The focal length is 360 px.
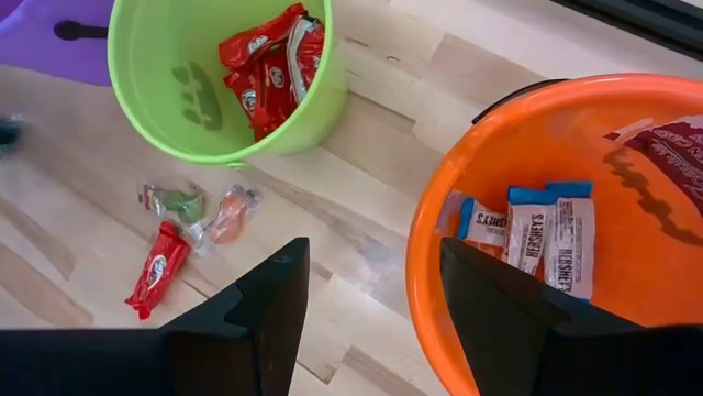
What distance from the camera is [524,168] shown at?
9.32 inches

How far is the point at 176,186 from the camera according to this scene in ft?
1.128

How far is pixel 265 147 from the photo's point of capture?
0.665ft

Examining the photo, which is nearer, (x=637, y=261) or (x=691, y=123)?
(x=691, y=123)

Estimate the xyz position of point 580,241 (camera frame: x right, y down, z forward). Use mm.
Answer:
(156, 30, 240)

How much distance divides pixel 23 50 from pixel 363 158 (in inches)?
9.74

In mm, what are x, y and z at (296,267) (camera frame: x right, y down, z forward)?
(-12, 16, 82)

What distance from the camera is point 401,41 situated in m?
0.297

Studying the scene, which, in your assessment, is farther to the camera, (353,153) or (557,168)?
(353,153)

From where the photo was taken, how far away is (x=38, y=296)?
0.381m

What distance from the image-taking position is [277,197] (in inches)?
12.62

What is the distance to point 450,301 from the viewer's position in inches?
3.94

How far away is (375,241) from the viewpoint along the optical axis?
301 millimetres

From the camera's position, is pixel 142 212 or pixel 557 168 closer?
pixel 557 168

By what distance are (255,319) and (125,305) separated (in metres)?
0.373

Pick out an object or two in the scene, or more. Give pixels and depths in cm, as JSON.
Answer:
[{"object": "orange bucket", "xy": [527, 99], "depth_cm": 15.1}]

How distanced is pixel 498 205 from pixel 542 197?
3.6cm

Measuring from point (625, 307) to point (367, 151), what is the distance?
0.686ft
